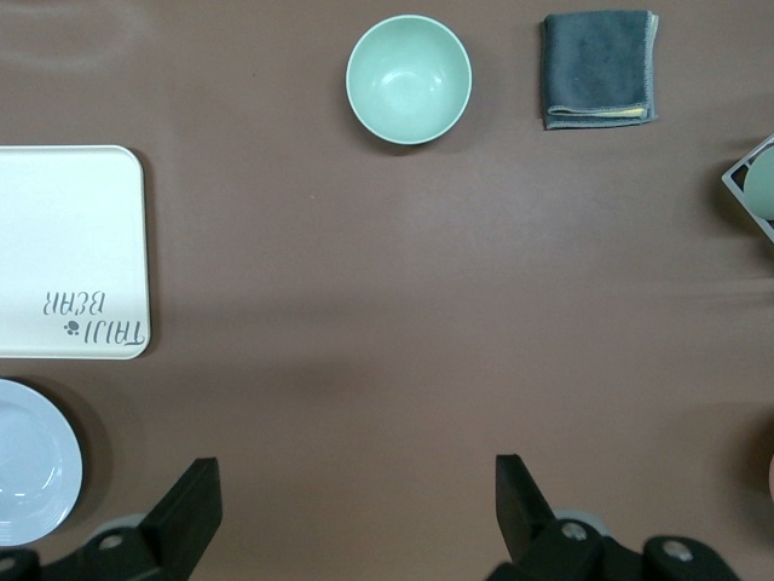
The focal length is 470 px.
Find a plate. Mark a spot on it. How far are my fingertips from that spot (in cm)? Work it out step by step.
Where the fingertips would meet: at (359, 462), depth ≈ 16.4 cm
Plate: at (41, 462), depth ≈ 60.8 cm
Ahead = object depth - fingertip depth = 60.8 - 16.4 = 44.4 cm
Right of the fingertips ≈ -44.6 cm
Down from the fingertips ≈ 16.4 cm
Straight-line distance = sqrt(ahead^2 + right^2 + down^2) = sqrt(44.4^2 + (-44.6)^2 + 16.4^2) = 65.0 cm
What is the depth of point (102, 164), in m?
0.572
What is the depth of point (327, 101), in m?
0.554
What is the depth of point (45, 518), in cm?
59.5
